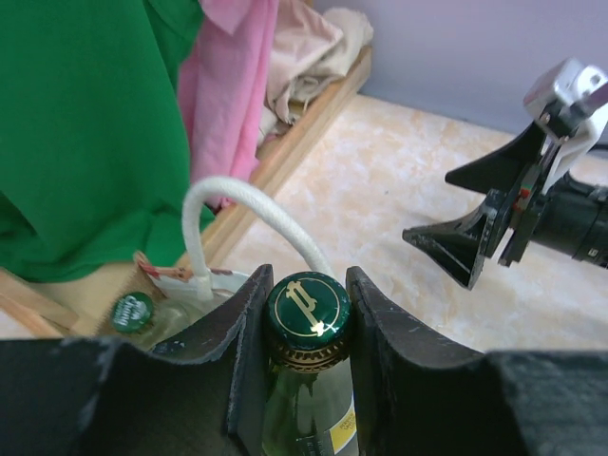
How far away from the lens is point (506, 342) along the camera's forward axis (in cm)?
36.5

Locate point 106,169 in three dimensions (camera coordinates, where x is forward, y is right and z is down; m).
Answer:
(0.349, -0.191, -0.056)

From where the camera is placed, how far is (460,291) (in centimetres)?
39.8

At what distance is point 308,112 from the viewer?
19.30 inches

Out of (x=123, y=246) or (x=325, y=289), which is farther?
(x=123, y=246)

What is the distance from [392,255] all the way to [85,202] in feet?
1.080

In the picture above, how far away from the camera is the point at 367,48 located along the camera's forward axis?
1.814ft

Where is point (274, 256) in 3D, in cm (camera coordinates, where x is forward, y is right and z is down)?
(43.4, -4.0, 3.2)

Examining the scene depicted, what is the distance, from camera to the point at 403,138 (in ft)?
1.731

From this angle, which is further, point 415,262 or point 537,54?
point 537,54

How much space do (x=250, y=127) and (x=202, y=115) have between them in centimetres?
4.6

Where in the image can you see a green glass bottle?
(305,310)

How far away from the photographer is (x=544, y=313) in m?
0.378

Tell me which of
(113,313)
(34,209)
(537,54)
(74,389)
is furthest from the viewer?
(537,54)

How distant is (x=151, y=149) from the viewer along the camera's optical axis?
0.311 m

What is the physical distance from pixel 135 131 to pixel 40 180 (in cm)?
9.8

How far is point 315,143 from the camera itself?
0.527 m

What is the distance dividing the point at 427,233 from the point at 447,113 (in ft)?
1.026
